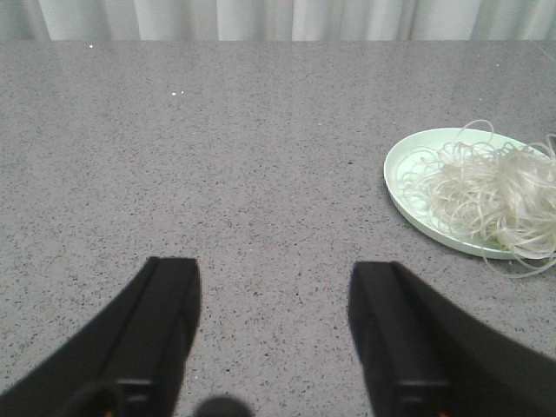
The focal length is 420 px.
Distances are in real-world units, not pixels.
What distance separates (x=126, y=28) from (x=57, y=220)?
0.443 metres

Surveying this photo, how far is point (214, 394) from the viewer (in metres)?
0.285

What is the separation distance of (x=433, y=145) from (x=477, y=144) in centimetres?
4.8

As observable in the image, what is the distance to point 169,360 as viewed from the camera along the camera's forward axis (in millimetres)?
82

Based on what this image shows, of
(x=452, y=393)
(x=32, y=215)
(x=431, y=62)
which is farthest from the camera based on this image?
(x=431, y=62)

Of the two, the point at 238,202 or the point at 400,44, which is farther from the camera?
the point at 400,44

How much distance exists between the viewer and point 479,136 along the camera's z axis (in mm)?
482

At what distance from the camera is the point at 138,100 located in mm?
576

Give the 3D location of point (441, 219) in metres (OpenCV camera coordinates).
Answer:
(0.143, 0.027, 0.377)

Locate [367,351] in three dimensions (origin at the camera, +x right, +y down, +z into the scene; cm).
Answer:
(1.9, 3.6, 9.4)

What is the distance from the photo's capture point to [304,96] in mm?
584

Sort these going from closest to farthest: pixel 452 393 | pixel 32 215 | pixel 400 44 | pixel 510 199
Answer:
pixel 452 393 → pixel 510 199 → pixel 32 215 → pixel 400 44

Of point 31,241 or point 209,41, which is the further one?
point 209,41

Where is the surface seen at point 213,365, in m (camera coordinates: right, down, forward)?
(-0.046, 0.123, 0.300)

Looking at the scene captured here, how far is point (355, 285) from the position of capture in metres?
0.108

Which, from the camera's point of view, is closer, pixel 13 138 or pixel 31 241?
pixel 31 241

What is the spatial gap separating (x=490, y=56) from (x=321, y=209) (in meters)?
0.458

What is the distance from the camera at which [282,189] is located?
1.441 ft

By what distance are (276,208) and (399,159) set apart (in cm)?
14.6

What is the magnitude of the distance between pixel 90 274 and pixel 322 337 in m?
0.198

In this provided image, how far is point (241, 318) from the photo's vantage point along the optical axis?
327 mm

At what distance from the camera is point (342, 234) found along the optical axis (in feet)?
1.285

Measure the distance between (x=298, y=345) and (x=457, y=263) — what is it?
0.158 m
